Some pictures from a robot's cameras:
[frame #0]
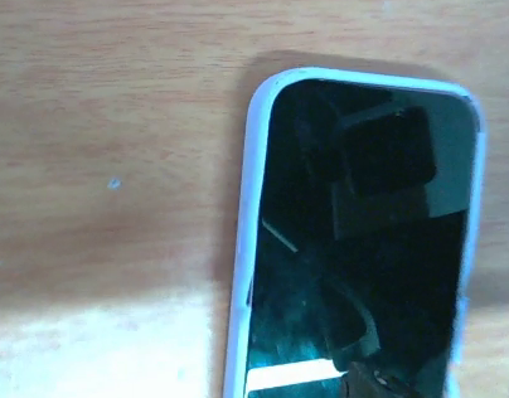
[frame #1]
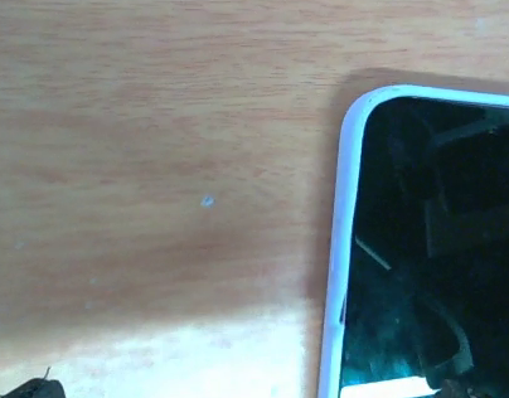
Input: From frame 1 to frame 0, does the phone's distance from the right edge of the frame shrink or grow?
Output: grow
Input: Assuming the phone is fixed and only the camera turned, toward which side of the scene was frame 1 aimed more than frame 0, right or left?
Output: left
